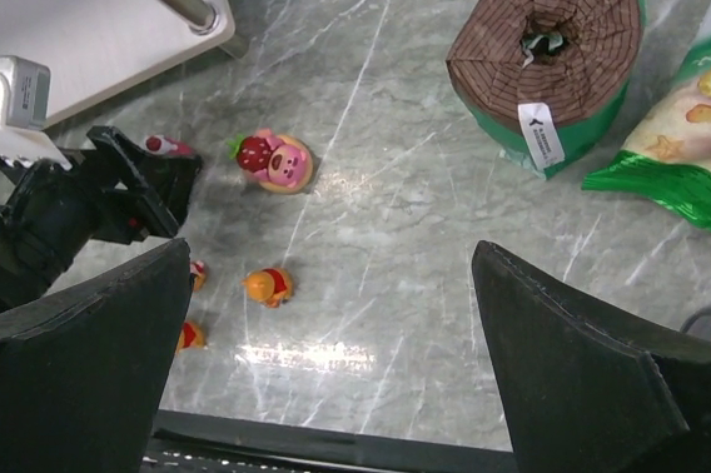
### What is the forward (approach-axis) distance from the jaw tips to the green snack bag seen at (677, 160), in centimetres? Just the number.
14.2

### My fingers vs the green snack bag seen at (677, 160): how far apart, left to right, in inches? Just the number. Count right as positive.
+8.7

